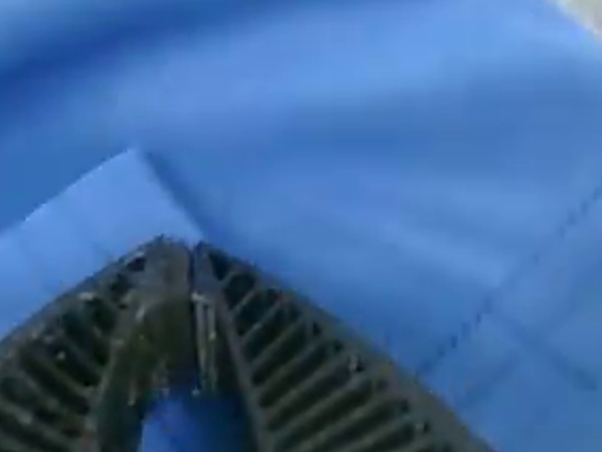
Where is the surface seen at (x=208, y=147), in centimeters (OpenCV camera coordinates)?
(-1.5, -1.3, 15.4)

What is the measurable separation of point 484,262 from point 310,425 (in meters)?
0.07

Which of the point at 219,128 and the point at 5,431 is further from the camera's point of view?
the point at 219,128

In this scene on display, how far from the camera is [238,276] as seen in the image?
0.13 m

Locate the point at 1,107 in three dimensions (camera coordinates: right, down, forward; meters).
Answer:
(-0.047, -0.019, 0.149)

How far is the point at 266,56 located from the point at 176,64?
1.4cm

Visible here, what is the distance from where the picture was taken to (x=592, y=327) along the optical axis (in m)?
0.16

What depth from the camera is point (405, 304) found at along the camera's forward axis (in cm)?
15.6

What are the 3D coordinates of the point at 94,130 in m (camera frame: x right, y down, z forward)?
(-0.033, -0.015, 0.152)

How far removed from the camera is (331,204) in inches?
6.13

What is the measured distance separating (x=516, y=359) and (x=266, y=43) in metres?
0.06

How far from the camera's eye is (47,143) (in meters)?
0.15

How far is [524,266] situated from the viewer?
159 millimetres

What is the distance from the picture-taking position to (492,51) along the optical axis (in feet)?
0.51

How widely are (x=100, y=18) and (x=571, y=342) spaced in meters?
0.09

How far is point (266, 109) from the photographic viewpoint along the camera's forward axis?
0.15 metres

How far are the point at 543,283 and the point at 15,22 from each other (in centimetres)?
9.3

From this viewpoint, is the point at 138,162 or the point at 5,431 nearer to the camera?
the point at 5,431

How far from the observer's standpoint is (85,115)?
0.15m

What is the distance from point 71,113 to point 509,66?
71mm
